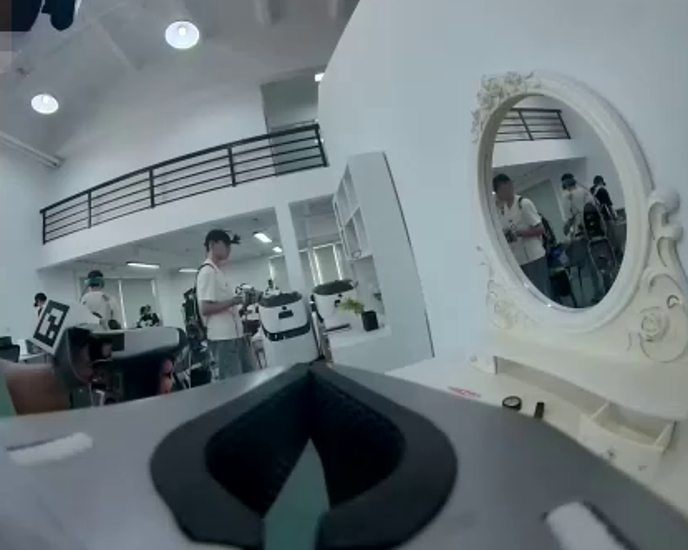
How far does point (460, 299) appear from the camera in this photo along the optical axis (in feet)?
3.668

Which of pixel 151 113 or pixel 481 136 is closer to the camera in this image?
pixel 481 136

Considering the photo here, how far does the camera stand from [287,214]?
3.457m

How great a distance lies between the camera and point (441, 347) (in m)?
1.433

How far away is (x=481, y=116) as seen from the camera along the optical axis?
0.624 metres

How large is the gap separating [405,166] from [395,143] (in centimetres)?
16.2

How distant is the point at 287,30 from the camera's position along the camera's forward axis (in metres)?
3.372

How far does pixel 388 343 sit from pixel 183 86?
17.186ft

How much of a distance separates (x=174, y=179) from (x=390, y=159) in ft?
11.800

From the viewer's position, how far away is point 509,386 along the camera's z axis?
657mm

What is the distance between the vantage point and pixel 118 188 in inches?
123.44

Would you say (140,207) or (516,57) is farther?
(140,207)

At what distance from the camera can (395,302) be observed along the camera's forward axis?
1.538 meters

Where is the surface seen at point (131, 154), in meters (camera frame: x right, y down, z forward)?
(-3.747, -2.062, 3.189)

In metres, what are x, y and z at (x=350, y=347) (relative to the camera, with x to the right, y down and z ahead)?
(0.044, 0.436, 1.514)

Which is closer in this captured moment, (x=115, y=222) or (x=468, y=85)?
(x=468, y=85)

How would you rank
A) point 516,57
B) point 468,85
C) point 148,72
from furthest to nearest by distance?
point 148,72 > point 468,85 > point 516,57

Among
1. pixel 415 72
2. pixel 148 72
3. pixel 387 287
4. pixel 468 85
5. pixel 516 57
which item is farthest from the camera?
pixel 148 72

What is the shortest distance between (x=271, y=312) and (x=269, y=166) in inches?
87.71

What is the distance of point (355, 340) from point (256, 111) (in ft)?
13.177

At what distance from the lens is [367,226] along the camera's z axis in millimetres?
1516

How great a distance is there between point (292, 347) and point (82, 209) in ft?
15.160

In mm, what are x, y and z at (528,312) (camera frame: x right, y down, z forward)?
(565, 126, 702)
